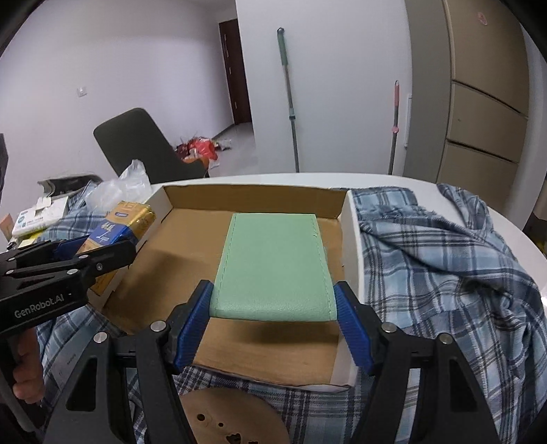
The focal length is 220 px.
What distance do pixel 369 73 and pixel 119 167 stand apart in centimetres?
135.7

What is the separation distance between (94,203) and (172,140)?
7.640 ft

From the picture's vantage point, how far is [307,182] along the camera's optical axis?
1.076 feet

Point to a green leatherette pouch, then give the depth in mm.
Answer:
(274, 267), 128 mm

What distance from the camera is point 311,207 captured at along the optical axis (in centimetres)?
23.4

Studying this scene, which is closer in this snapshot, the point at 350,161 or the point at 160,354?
the point at 160,354

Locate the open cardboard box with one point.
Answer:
(349, 246)

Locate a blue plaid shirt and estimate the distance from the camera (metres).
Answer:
(439, 260), 0.158 metres

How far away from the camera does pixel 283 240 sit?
148mm

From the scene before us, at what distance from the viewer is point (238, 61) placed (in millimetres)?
2971

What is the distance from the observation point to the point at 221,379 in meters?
0.119

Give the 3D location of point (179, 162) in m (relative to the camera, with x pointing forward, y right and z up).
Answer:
(0.920, -0.441, 0.284)

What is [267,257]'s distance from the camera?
13.5 centimetres

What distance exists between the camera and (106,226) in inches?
5.70

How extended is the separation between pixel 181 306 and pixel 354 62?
1267 millimetres

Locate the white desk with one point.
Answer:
[509, 226]

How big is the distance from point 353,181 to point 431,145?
0.784m

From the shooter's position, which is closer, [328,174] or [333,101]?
[328,174]

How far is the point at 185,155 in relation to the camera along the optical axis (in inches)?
82.88

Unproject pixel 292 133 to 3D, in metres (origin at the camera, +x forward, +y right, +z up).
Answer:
(1.165, 0.112, 0.511)

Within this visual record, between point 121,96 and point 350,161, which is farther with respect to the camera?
point 121,96
